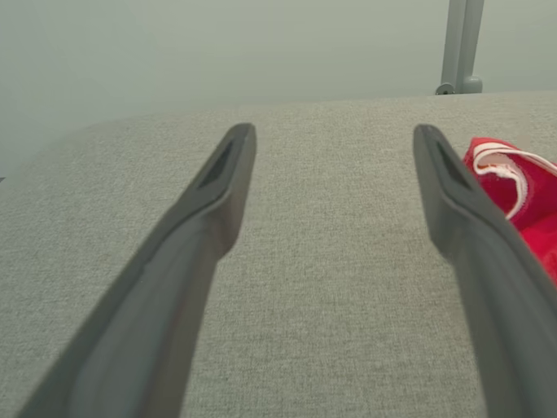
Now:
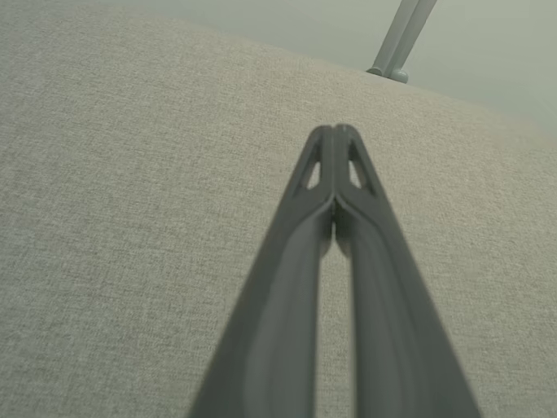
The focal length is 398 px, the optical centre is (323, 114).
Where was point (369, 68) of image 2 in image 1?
[438, 87]
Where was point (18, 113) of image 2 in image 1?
[126, 249]
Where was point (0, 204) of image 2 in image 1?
hidden
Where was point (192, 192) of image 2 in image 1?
[302, 285]
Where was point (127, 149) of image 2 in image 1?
[229, 256]
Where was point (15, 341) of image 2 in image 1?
out of view
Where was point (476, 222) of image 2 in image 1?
out of view
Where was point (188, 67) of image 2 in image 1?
[263, 152]
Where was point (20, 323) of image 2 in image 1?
out of view
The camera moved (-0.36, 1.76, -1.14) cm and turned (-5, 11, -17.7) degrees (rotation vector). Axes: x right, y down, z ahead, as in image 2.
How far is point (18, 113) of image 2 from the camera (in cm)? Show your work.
In image 1: (126, 249)
Lens distortion: too large to triangulate
Depth by eye ≈ 25.4 cm
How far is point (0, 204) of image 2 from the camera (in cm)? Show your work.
In image 1: hidden, so can't triangulate
Depth by eye ≈ 20.3 cm
